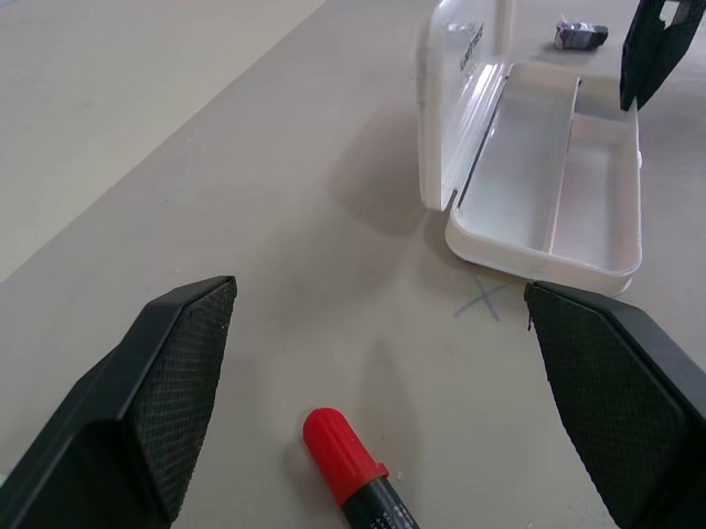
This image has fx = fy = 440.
Prompt: How distant is the pencilled cross at 482,299 from the spot at pixel 440,154? In cm, please.
Response: approx. 7.0 cm

Prompt: How distant is the spot at pixel 435,100 from the spot at pixel 324,234? In cm, please.
Response: approx. 9.1 cm

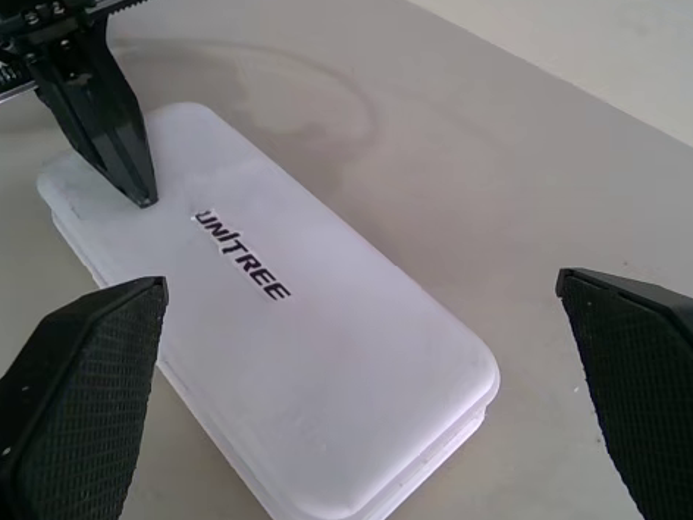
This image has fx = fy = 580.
Prompt: How distant is the spot at pixel 353,378 from the pencil case at 298,376? In cm, please.
Response: approx. 1.6 cm

Prompt: How distant is the spot at pixel 615,253 from the spot at pixel 59,478? In cm, please.
Response: approx. 22.4 cm

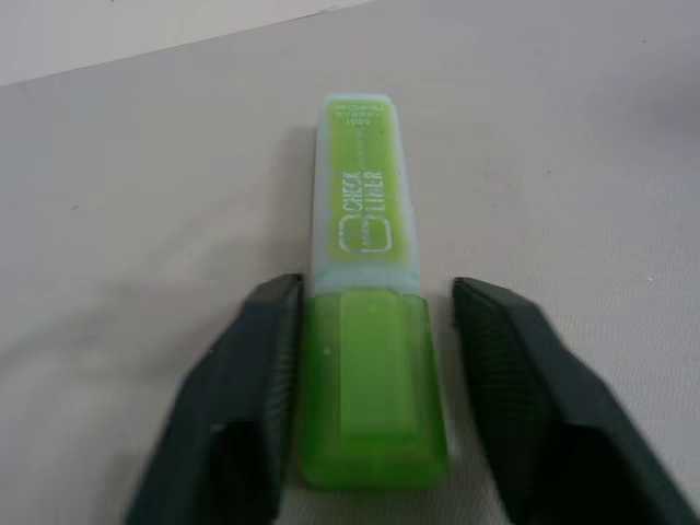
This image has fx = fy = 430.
Prompt: How distant is the green highlighter at 366,329 from the spot at pixel 642,436? In cm, please.
Response: approx. 4.7 cm

Prompt: How distant is the spot at pixel 372,393 from the spot at pixel 182,276? In cm, please.
Response: approx. 5.8 cm

